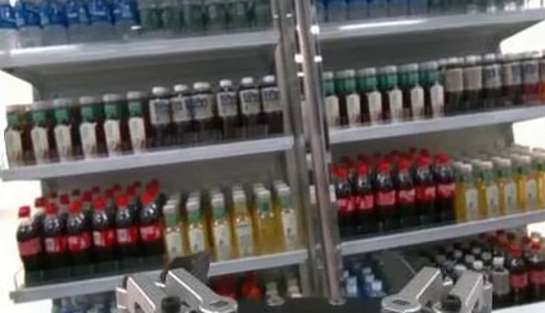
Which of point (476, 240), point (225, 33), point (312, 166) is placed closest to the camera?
point (312, 166)

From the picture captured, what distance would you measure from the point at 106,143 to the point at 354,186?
2.594 ft

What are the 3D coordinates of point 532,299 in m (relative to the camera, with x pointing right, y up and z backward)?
(0.889, -0.488, -1.436)

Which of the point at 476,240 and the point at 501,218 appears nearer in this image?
the point at 501,218

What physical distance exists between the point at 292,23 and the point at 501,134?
3.632 ft

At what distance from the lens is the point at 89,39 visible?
1311 mm

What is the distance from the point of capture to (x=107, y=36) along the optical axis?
1317 millimetres

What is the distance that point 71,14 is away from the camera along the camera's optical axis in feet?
4.218

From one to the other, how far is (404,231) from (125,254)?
88.2 cm

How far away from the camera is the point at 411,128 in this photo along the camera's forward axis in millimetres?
1379

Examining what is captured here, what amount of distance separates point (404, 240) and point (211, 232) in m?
0.617

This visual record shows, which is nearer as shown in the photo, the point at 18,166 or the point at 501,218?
the point at 18,166

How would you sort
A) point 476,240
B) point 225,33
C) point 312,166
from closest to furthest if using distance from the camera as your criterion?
1. point 312,166
2. point 225,33
3. point 476,240

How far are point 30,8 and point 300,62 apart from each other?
32.61 inches

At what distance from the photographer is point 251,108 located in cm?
134.1

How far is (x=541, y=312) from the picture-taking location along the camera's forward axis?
633 mm

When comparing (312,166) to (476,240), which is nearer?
(312,166)

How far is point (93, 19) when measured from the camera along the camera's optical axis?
129.1 centimetres

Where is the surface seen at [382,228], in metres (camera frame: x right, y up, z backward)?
(0.360, -0.238, -1.390)

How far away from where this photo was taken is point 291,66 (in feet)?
4.187

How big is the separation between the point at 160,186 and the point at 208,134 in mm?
376

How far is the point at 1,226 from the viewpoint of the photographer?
5.698 ft

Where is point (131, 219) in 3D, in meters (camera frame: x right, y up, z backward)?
(-0.425, -0.192, -1.279)
